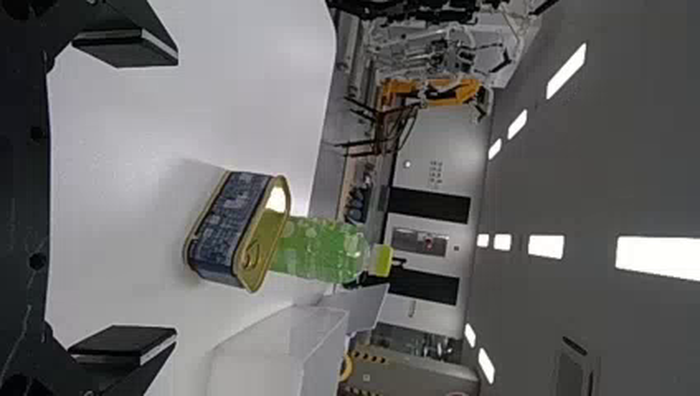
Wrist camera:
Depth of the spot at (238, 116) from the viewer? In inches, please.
13.2 inches
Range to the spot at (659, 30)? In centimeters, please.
305.6 centimeters
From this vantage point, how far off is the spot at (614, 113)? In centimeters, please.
356.1 centimeters
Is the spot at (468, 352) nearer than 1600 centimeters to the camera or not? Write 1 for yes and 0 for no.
1
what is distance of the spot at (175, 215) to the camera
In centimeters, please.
26.5 centimeters
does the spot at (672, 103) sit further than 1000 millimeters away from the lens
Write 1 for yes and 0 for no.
1
